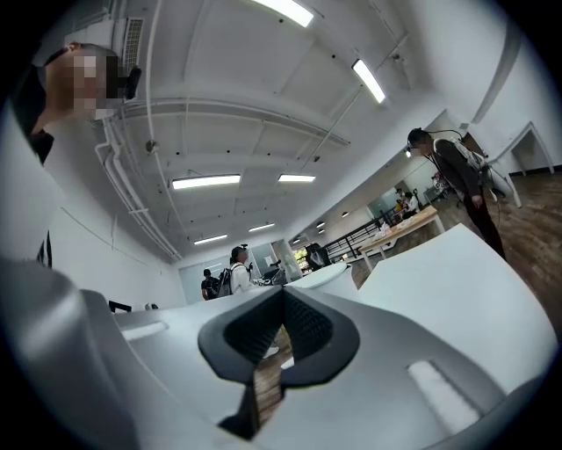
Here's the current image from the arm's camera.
(1) What depth does the camera see the spot at (x=182, y=181) at? Use metres.
Solution: 1.74 meters
(2) What depth does the camera see the spot at (x=215, y=205) at? Use metres.
Solution: 3.88 meters
(3) What depth does the camera see the spot at (x=366, y=217) at? Use metres.
Solution: 5.28 meters
(4) What depth does the camera see the spot at (x=312, y=137) at? Use metres.
Solution: 2.97 meters
(5) What depth does the camera see the spot at (x=336, y=110) at? Use metres.
Solution: 2.31 meters
(6) What depth does the camera see the spot at (x=347, y=144) at? Use metres.
Solution: 3.43 meters
